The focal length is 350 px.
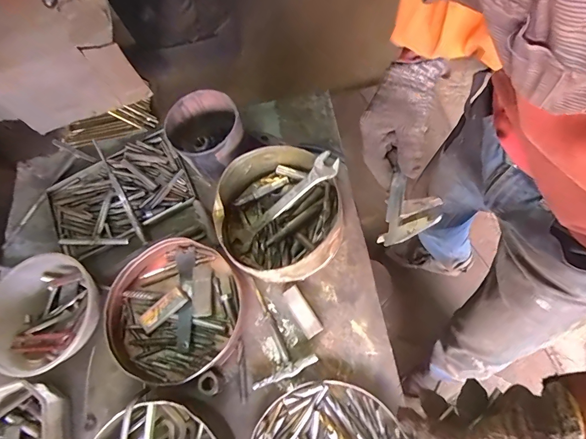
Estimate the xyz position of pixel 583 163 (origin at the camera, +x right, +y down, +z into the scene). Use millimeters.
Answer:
(226, -43, 271)

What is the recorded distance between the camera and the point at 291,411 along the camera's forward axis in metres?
0.460

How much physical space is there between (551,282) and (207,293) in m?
0.477

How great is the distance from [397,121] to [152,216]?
41.1 centimetres

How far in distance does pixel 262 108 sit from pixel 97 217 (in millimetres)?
353

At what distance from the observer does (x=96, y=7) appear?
1.275 m

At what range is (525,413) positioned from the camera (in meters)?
0.303

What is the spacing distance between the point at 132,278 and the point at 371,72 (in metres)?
2.116

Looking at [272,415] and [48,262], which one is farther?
[48,262]

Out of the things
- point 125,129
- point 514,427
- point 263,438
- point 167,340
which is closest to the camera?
point 514,427

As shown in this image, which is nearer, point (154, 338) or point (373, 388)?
point (373, 388)

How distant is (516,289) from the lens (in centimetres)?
50.3

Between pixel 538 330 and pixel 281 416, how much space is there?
387 millimetres

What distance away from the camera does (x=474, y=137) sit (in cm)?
56.6

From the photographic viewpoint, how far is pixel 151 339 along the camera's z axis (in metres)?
0.514

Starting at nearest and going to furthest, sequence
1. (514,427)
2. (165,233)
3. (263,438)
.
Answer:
(514,427) < (263,438) < (165,233)

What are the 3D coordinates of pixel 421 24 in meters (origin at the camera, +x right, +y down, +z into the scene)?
(0.130, -0.197, 0.353)

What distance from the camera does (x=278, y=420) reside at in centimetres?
45.8

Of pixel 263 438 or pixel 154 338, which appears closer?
pixel 263 438

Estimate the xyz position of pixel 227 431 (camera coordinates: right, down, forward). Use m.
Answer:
(-0.085, 0.277, 0.455)

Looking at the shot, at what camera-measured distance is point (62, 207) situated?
2.005 feet

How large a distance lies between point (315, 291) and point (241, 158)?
0.229m

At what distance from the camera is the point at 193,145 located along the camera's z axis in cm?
60.3
